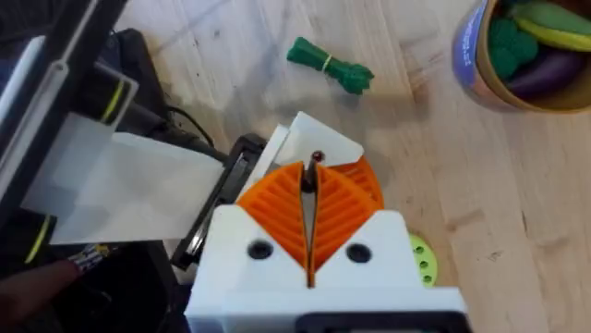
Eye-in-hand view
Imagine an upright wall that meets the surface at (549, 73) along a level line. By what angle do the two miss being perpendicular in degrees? 4 deg
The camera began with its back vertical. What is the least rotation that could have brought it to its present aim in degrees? 80 deg
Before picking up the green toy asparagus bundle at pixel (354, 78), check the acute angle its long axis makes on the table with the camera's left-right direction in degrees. 28 deg
